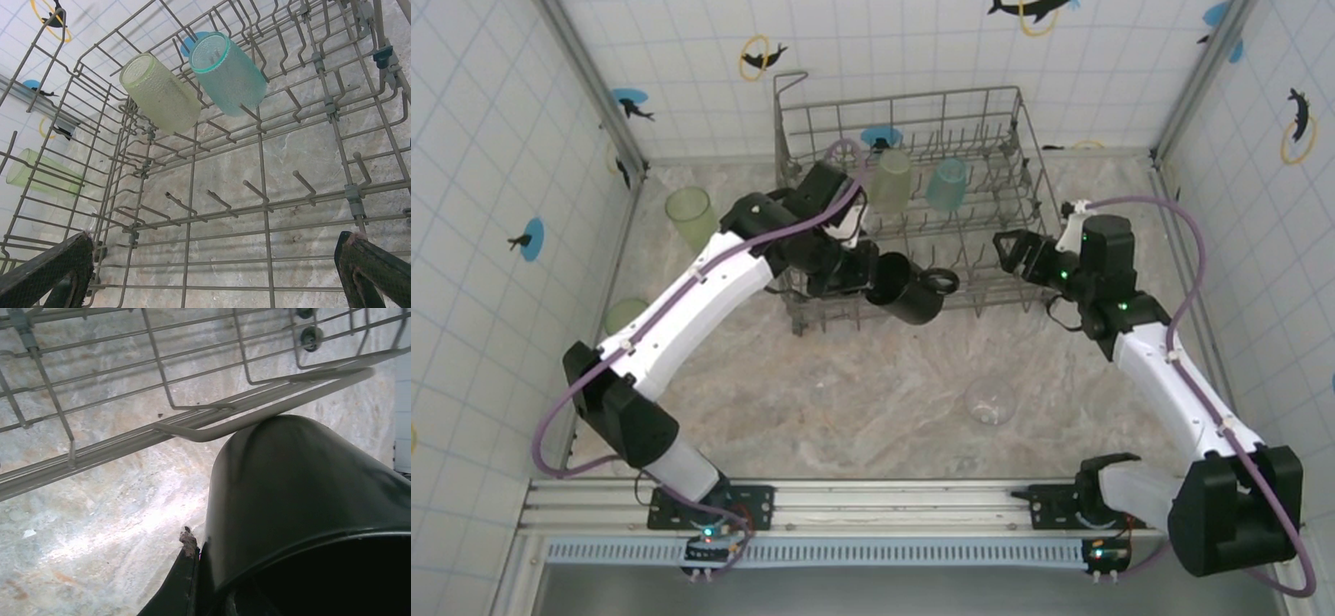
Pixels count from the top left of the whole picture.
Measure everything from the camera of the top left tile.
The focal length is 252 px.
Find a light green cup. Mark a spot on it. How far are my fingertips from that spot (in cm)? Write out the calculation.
Where the fingertips would meet: pixel (213, 246), depth ≈ 9.5 cm
Light green cup: pixel (160, 93), depth ≈ 33.7 cm
Forward = object depth - fingertip depth = 33.7 - 9.5 = 24.2 cm
Right of the fingertips ≈ -6.5 cm
Down from the fingertips ≈ -11.7 cm
Total distance = √(forward² + right² + down²) = √(24.2² + (-6.5)² + (-11.7)²) = 27.7 cm
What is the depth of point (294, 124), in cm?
34.5
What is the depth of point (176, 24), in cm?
50.1
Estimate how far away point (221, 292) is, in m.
0.301
